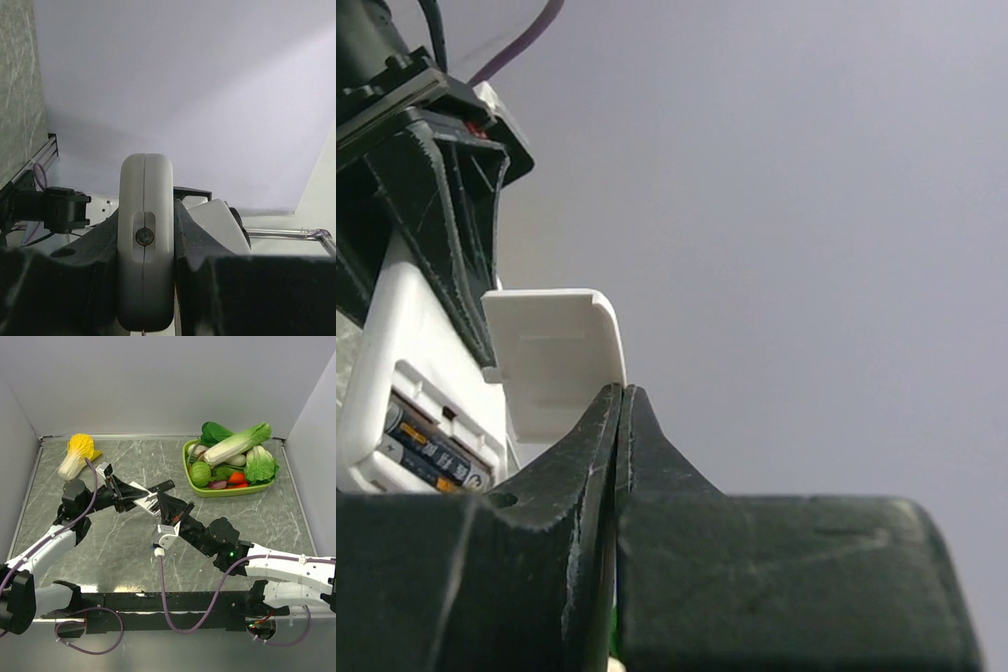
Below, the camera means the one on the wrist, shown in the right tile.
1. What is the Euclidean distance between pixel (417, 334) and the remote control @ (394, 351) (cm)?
Straight line: 1.2 centimetres.
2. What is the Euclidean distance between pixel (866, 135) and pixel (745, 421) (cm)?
Straight line: 37.4 centimetres.
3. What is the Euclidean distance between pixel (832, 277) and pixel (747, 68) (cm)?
Straight line: 28.9 centimetres.
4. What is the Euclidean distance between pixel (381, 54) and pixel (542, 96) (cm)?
Straight line: 63.8 centimetres.
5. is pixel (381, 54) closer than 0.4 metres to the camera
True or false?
true
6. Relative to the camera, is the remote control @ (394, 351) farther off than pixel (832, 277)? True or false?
false
